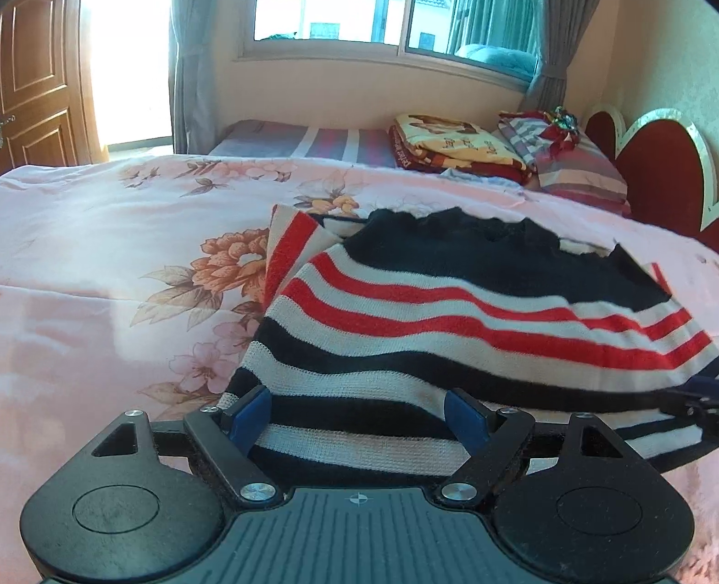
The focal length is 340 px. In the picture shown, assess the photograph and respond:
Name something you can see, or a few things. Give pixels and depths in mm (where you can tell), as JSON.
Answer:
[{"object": "striped mattress", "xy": [313, 142], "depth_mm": 1413}, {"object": "red heart-shaped headboard", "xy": [657, 177]}, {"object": "pink floral bedspread", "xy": [107, 269], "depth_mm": 250}, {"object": "wooden door", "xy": [33, 85]}, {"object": "small knitted sweater", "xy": [451, 314], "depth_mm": 207}]

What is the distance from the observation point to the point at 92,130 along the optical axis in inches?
63.88

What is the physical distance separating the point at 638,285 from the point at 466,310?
250 mm

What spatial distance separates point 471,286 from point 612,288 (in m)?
0.172

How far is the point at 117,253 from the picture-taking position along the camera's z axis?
268 millimetres

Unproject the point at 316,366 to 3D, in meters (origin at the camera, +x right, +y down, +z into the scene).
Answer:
(-0.022, 0.038, 0.174)

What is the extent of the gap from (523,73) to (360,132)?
1.067 m

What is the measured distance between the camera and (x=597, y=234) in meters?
0.393

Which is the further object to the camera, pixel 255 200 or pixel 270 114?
pixel 270 114

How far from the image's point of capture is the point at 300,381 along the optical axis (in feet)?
0.540

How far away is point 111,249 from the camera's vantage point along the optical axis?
10.69 inches

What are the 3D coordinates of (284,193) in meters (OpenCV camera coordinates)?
(-0.084, -0.111, 0.367)

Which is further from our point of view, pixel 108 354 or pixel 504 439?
pixel 108 354

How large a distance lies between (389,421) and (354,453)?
0.072 feet

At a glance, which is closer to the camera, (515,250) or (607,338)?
(607,338)

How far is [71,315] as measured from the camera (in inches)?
8.10

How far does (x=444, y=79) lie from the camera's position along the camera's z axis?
150.5 cm

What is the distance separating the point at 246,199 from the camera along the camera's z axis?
13.91 inches
